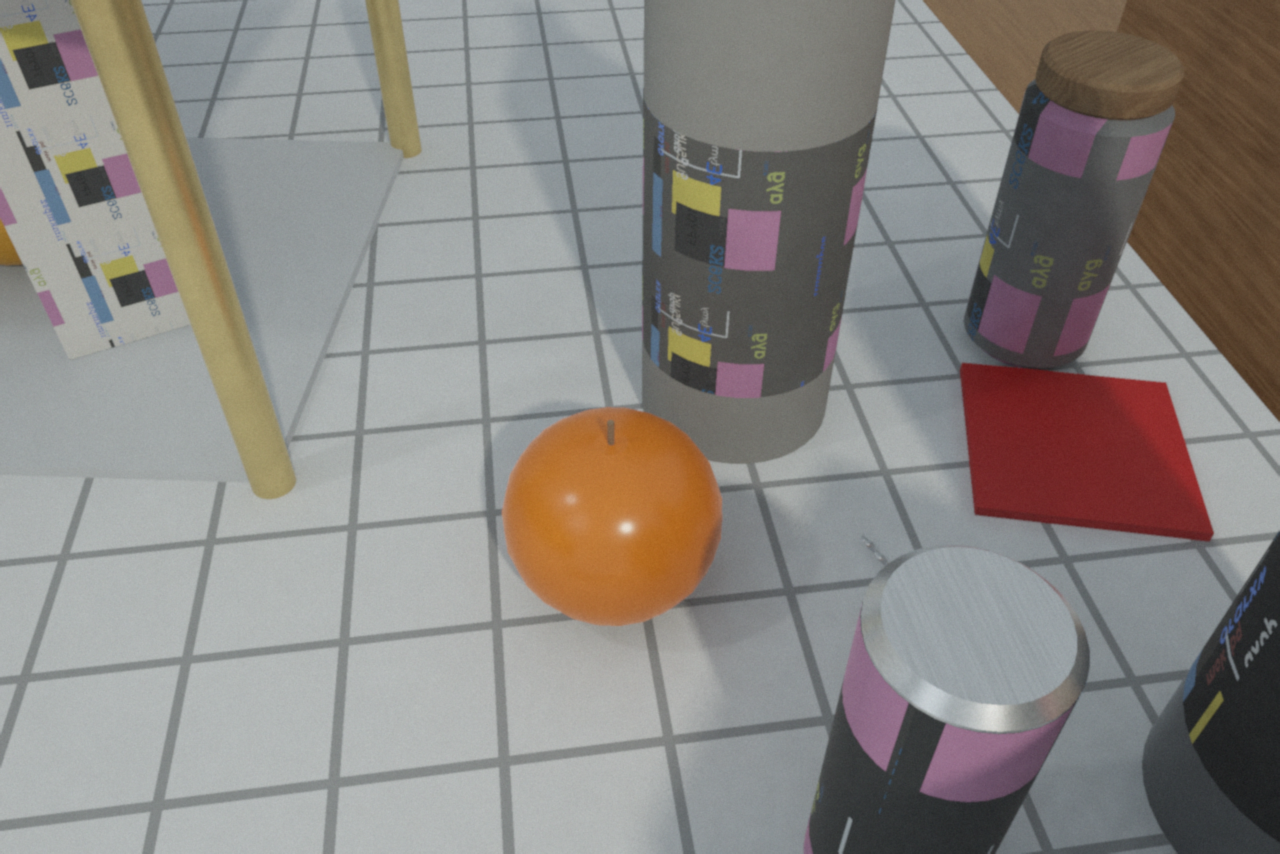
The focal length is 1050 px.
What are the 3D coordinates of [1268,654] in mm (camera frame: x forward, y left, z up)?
(288, -173, -63)

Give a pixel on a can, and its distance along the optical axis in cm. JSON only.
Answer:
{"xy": [946, 705], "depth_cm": 23.2}

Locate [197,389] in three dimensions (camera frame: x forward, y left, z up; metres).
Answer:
(0.497, 0.210, 0.018)

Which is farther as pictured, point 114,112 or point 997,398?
point 997,398

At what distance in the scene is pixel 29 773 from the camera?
1.187 ft

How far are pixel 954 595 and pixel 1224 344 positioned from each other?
91.0cm

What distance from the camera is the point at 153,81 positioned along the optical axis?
32.8 centimetres

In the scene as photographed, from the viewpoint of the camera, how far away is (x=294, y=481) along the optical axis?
0.460 meters

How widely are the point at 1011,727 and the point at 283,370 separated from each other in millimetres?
387

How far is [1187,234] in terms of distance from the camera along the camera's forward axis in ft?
3.446

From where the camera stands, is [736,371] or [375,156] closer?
[736,371]

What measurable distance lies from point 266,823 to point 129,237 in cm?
28.4

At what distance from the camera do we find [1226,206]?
0.989m

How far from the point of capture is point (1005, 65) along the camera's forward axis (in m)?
2.374

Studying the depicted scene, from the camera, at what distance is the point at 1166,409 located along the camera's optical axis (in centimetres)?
49.0

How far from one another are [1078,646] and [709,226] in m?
0.208

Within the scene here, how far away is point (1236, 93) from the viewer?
961 millimetres

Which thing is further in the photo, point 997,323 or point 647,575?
point 997,323

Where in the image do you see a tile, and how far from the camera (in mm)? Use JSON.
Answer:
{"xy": [1079, 452], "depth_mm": 469}
